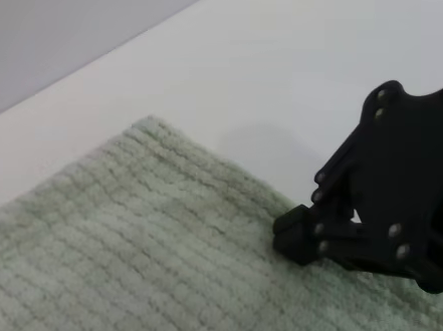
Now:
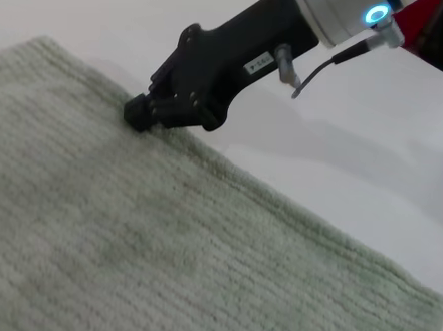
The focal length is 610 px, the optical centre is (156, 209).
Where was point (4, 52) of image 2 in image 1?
[91, 157]
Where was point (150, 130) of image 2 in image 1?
[318, 262]
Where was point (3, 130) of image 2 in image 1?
[82, 306]
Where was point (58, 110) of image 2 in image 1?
[169, 246]
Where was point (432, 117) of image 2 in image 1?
out of view
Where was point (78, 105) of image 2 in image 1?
[201, 229]
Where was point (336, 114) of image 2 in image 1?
out of view
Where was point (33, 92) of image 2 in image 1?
[132, 219]
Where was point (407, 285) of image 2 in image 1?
out of view
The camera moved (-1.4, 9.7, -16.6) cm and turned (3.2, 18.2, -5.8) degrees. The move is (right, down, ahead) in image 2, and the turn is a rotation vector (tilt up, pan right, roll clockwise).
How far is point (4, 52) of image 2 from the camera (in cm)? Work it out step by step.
In image 1: (91, 157)
Lens distortion: small
Without the rotation = (91, 157) rotated by (-3.2, -18.2, 5.8) degrees = (-114, 171)
Disparity in y = 171 - 52 = 119 px
Pixels from centre = 171 - 209 = -38 px
Depth = (focal length * move down - pixels from centre * move ahead) / disparity = (610 * 9.7 - (-38) * (-16.6)) / 119 = (5917 - 630.8) / 119 = 5286.2 / 119 = 44.4 cm
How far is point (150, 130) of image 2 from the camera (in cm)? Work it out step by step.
In image 1: (318, 262)
Lens distortion: small
Without the rotation = (318, 262) rotated by (-3.2, -18.2, 5.8) degrees = (114, 301)
Disparity in y = 301 - 130 = 171 px
Pixels from centre = 301 - 209 = 92 px
Depth = (focal length * move down - pixels from centre * move ahead) / disparity = (610 * 9.7 - 92 * (-16.6)) / 171 = (5917 - (-1527.2)) / 171 = 7444.2 / 171 = 43.5 cm
